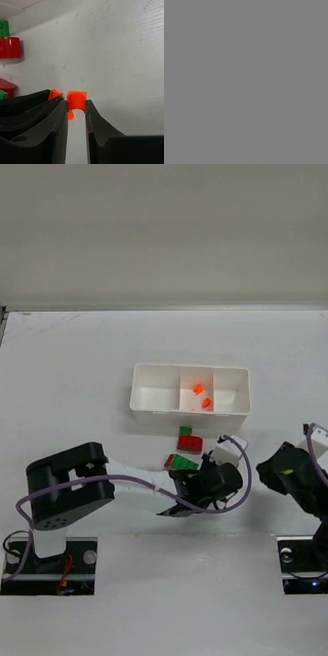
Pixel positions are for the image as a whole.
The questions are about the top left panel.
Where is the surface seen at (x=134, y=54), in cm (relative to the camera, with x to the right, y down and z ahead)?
(6.1, -3.2, 20.6)

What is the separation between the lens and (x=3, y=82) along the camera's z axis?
29.5 centimetres

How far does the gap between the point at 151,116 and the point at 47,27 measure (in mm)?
185

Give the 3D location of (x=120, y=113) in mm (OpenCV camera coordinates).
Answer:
(48, 39, 220)

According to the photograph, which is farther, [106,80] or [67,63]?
[67,63]

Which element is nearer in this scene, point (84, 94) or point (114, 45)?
point (84, 94)

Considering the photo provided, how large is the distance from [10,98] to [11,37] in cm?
10.0

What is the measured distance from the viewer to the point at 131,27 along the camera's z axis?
204 mm

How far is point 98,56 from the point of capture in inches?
8.91

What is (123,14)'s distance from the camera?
0.207m

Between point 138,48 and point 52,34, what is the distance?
4.85 inches

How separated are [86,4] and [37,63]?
11.3cm

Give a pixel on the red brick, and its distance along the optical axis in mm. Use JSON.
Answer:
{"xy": [4, 48], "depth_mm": 266}

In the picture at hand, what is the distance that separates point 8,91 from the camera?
0.277 meters

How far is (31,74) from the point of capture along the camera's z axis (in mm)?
281

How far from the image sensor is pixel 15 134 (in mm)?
165

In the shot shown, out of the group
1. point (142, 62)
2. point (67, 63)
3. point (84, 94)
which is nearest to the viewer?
point (84, 94)

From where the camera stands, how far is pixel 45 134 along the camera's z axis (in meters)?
0.080
